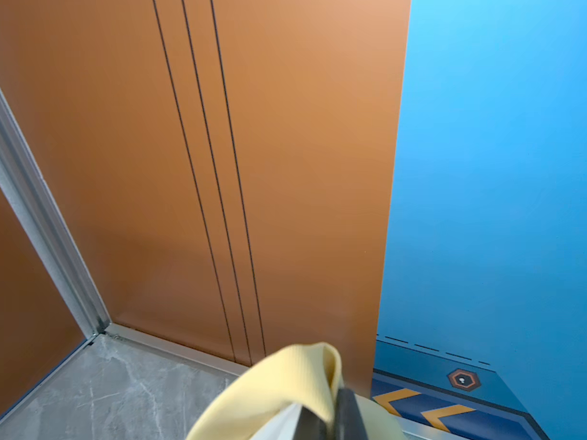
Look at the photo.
What's the range from the camera to the spot at <4, 268>? In mm, please.
approx. 620 mm
Which one is closer to the lens, the spot at <444, 160> or the spot at <98, 341>, in this image?
the spot at <444, 160>
How far is the spot at <451, 0> from where the picture was taken? In mm, please.
approx. 259 mm
I want to know how far the spot at <134, 177> is from the camera. In mm, please.
approx. 523 mm
Figure out whether the spot at <235, 42> or the spot at <345, 409> is nearer the camera.
the spot at <345, 409>
Estimate, in the real 3D scene, the distance from the spot at <235, 42> to the spot at <451, 0>. In mm, please.
approx. 216 mm
